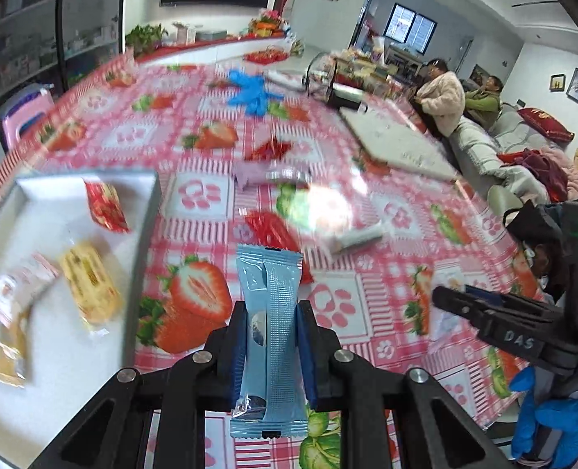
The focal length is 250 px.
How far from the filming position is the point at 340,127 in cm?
43.8

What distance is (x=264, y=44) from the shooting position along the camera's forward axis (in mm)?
2497

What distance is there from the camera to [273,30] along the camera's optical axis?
264.4 cm

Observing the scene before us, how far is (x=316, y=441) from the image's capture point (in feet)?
0.451

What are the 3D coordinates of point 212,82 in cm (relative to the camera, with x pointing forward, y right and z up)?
(46.0, -16.0, 33.6)

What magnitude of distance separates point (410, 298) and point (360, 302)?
65 mm

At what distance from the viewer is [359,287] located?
233 millimetres

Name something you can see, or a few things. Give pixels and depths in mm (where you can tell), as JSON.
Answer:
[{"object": "desk", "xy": [380, 212], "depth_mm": 308}, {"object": "red wrapped sweet", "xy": [107, 208], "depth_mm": 175}, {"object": "yellow wrapped biscuit", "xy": [91, 286], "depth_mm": 147}, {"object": "tan packet", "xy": [11, 355]}, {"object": "pale pink-and-white packet", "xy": [19, 290]}, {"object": "white tray", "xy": [142, 249], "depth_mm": 177}]

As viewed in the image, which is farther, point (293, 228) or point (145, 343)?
point (293, 228)

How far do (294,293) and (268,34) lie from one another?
354.7 centimetres

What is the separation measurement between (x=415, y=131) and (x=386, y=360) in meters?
0.555

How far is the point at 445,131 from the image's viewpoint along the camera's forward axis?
1.662 metres

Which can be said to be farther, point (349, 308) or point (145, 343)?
point (349, 308)

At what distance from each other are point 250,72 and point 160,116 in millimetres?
309

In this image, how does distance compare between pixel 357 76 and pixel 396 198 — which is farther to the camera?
pixel 357 76

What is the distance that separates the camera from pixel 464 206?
40.1cm

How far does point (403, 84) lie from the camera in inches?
47.98

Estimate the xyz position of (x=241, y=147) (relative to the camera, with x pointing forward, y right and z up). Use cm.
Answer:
(32.0, -6.3, 11.7)
